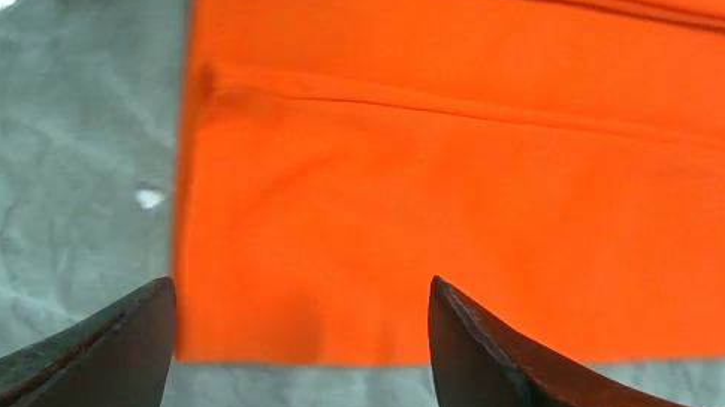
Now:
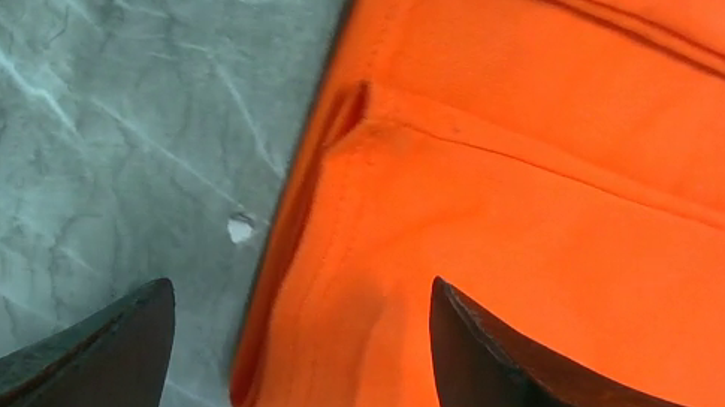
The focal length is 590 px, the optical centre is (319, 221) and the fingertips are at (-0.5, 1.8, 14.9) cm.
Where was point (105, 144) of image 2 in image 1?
[24, 145]
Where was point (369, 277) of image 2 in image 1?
[264, 225]
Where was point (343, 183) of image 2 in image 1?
[214, 148]
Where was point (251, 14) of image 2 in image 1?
[119, 26]
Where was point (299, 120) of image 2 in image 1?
[177, 100]
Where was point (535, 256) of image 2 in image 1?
[415, 184]
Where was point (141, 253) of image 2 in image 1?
[71, 227]
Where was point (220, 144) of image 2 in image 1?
[116, 131]
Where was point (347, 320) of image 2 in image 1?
[256, 266]
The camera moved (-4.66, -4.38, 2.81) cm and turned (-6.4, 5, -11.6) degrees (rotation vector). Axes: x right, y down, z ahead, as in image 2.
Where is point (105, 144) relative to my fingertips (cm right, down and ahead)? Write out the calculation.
Same point in image 1: (24, 145)
Lens distortion: small
Corrected for the turn = (24, 145) rotated by (6.4, -5, 11.6) degrees = (-22, 3)
Shift in y = 3 - 144 = -141 px
Pixels from centre = 3 - 221 = -218 px
Depth = (focal length · move down - pixels from centre · move ahead) / shift = (590 · (-4.38) - (-218) · 2.81) / (-141) = (-2584.2 - (-612.58)) / (-141) = -1971.62 / (-141) = 14.0 cm
Right of the camera = (x - centre x) · depth / focal length = (105 - 319) · 14.0 / 590 = -5.1 cm
Down from the camera = (y - centre y) · depth / focal length = (144 - 221) · 14.0 / 590 = -1.8 cm
Offset = (right, down, depth) - fingertips = (-5.1, -1.8, 14.0) - (-0.5, 1.8, 14.9) = (-4.6, -3.6, -0.9) cm
Would closing now pinch that exact spot? no
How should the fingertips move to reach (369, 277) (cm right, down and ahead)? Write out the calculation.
Same point in image 1: (264, 225)
Lens distortion: small
Corrected for the turn = (264, 225) rotated by (6.4, -5, 11.6) degrees = (218, 142)
Shift in x = 218 - 369 = -151 px
Pixels from centre = 218 - 319 = -101 px
Depth = (focal length · move right - pixels from centre · move ahead) / shift = (590 · (-4.66) - (-101) · 2.81) / (-151) = (-2749.4 - (-283.81)) / (-151) = -2465.59 / (-151) = 16.3 cm
Right of the camera = (x - centre x) · depth / focal length = (369 - 319) · 16.3 / 590 = 1.4 cm
Down from the camera = (y - centre y) · depth / focal length = (277 - 221) · 16.3 / 590 = 1.5 cm
Offset = (right, down, depth) - fingertips = (1.4, 1.5, 16.3) - (-0.5, 1.8, 14.9) = (1.9, -0.3, 1.4) cm
Would closing now pinch that exact spot? maybe
